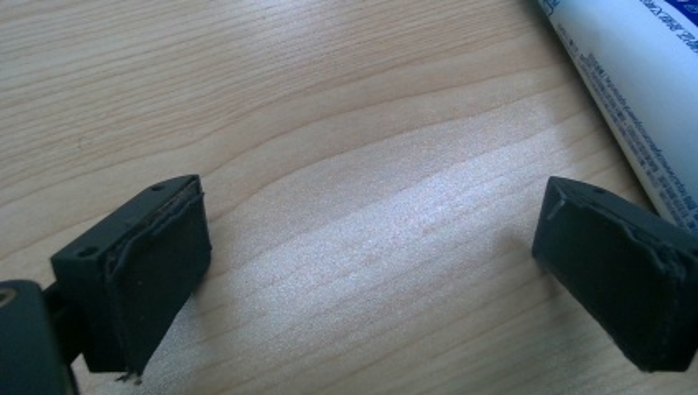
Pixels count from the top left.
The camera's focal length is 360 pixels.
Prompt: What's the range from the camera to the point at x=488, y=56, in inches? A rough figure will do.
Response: 5

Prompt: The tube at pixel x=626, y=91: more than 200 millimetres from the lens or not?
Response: Nope.

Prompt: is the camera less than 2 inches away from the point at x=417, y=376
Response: Nope.

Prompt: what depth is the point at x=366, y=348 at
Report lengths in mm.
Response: 91

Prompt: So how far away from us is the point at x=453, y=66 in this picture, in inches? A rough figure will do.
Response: 5

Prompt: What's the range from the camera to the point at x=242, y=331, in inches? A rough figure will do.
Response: 4

